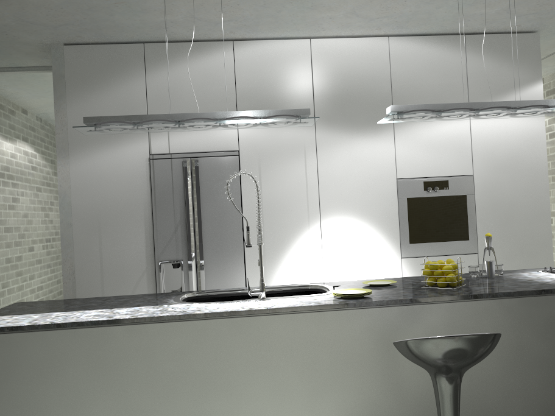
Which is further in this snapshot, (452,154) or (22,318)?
(452,154)

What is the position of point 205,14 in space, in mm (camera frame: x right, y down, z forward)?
(-549, -1462, 4091)

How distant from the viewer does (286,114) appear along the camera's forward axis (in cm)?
343

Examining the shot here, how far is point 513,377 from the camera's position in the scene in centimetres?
285

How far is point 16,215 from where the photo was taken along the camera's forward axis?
200 inches

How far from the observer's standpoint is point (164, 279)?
15.2ft

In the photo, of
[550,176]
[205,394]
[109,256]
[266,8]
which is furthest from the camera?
[550,176]

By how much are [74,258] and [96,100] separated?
134 cm

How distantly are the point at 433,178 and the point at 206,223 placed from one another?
2029 millimetres

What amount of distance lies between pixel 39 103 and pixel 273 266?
8.96 feet

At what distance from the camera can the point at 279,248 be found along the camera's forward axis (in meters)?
4.66

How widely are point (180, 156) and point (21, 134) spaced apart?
1714 millimetres

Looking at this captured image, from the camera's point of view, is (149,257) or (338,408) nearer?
(338,408)

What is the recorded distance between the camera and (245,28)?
4.44 metres

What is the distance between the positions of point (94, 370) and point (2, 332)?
18.9 inches

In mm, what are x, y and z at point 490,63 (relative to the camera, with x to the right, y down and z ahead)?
(1914, -1302, 4873)

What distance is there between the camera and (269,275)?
15.2 ft

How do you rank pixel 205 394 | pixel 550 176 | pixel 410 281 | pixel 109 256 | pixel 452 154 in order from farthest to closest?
pixel 550 176
pixel 452 154
pixel 109 256
pixel 410 281
pixel 205 394

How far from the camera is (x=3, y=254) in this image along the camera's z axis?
5071 mm

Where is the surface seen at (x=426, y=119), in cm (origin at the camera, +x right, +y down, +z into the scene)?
(100, -59, 363)

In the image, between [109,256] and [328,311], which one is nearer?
[328,311]

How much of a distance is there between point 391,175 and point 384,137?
13.5 inches

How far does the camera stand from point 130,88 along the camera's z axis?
4573 millimetres
